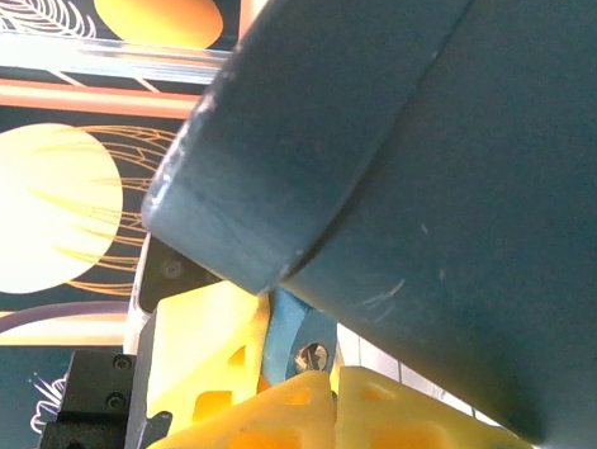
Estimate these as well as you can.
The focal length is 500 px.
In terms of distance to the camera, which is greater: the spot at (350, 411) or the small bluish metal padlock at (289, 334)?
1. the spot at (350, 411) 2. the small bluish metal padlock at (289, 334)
2.

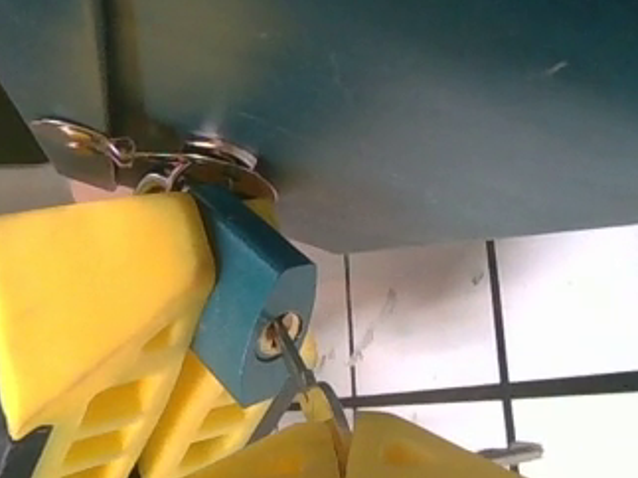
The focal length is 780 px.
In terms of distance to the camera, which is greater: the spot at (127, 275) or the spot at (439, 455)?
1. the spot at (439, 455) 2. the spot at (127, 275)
2.

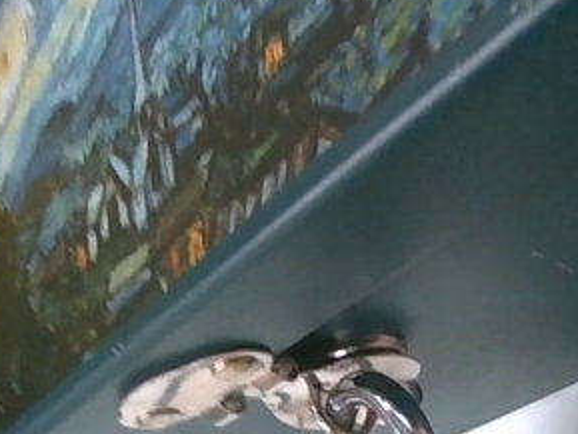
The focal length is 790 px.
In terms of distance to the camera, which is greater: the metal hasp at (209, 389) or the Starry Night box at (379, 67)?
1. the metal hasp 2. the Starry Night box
1.

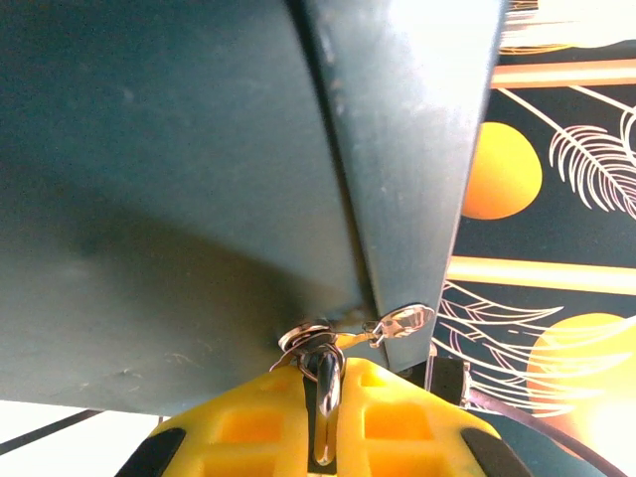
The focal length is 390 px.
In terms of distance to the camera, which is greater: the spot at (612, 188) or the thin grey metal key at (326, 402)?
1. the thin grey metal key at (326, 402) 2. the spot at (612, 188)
2.

